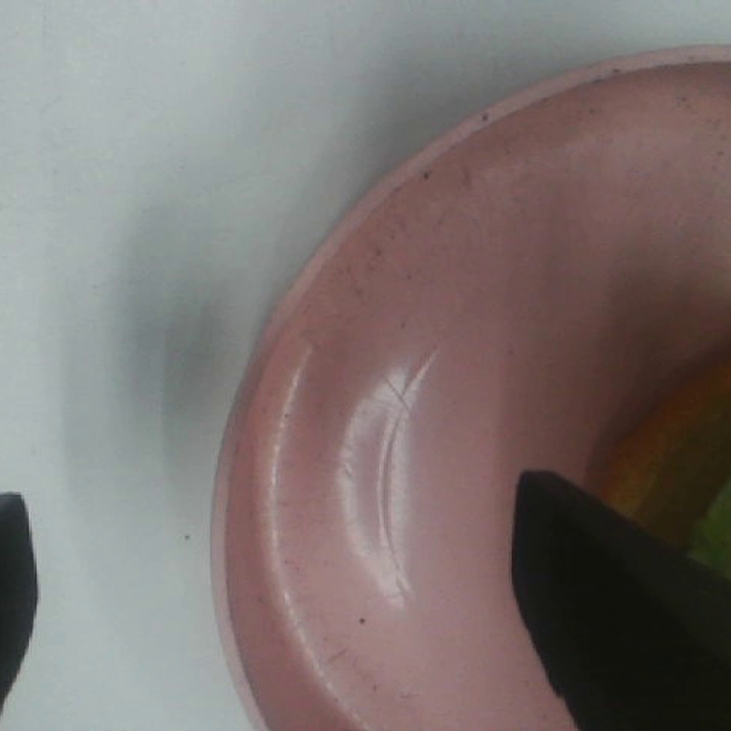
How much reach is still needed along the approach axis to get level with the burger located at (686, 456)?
5.7 cm.
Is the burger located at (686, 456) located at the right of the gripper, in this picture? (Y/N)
Y.
